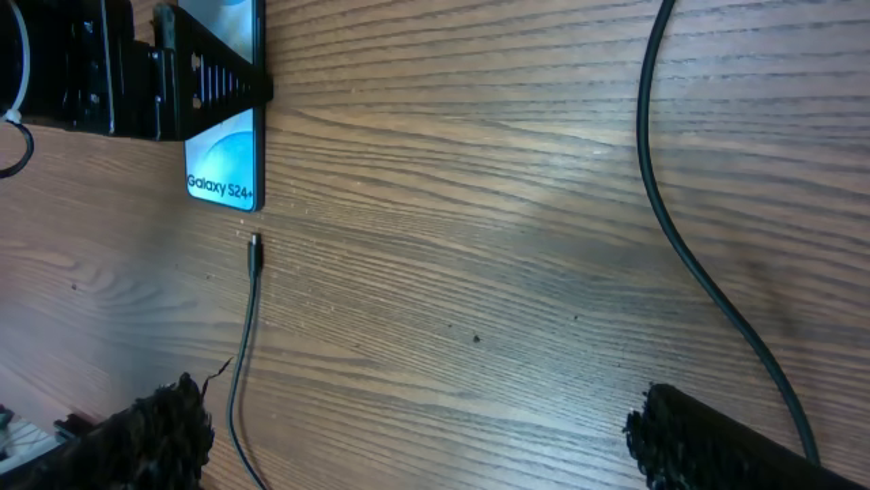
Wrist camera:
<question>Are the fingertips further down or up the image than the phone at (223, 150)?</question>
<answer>Down.</answer>
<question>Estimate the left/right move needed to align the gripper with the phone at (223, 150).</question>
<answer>Left 14.9 centimeters.</answer>
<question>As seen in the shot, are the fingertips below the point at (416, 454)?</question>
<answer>No.</answer>
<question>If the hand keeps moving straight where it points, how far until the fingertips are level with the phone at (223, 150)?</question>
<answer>Around 23.8 centimeters.</answer>
